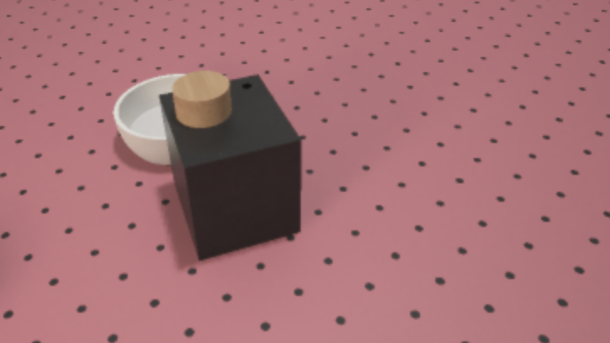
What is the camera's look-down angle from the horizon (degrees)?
41
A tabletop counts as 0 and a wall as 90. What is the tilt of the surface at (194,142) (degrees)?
0
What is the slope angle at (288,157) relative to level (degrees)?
90
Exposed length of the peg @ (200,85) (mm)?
18
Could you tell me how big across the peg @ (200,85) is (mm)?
34
